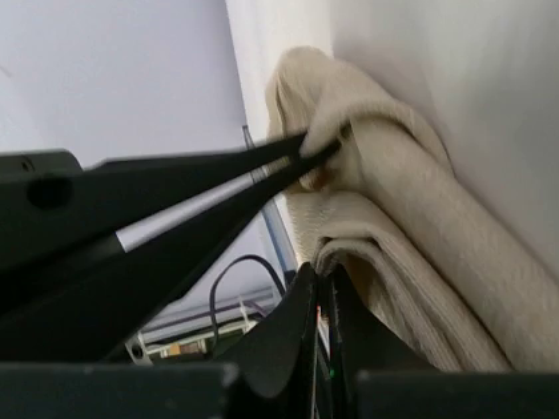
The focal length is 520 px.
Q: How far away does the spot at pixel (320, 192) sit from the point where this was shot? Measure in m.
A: 0.162 m
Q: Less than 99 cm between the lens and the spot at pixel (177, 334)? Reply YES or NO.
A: YES
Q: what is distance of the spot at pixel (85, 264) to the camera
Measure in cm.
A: 11.9 cm
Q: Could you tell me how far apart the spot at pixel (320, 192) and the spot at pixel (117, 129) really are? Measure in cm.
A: 45.7 cm
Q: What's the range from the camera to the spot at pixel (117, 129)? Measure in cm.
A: 57.2 cm
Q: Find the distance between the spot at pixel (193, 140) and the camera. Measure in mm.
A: 602 mm
